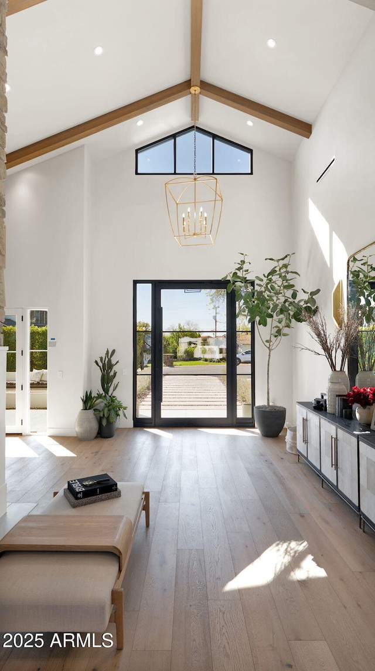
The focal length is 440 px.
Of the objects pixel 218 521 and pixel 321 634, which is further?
pixel 218 521

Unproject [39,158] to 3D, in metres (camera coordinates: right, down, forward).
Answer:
(-2.19, -2.62, 6.56)

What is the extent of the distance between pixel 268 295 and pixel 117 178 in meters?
3.19

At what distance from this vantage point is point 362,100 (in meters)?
4.13

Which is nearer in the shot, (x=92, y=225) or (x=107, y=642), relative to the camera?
(x=107, y=642)

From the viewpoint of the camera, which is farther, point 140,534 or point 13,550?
point 140,534

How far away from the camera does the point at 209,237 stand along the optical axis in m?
7.25

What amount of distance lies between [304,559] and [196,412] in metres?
4.40

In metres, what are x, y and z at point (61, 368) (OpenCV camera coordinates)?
(-1.88, 0.48, 6.59)

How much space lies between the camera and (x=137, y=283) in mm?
7199

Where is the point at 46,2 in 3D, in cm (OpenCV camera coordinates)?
(-129, -305, 405)

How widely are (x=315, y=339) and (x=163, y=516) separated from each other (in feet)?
9.31

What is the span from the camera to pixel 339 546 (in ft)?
9.74

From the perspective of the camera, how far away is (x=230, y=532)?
3172mm

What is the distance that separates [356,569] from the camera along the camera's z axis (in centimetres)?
267

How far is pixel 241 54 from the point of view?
523 centimetres

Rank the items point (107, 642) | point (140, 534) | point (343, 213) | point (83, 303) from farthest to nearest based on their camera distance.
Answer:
point (83, 303) → point (343, 213) → point (140, 534) → point (107, 642)

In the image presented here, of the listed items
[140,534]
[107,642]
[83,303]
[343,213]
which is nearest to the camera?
[107,642]

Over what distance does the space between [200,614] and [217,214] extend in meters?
6.02

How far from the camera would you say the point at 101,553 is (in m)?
2.12

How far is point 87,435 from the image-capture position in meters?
6.35

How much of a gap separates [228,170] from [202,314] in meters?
2.40

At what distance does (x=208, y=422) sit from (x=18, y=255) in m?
3.91
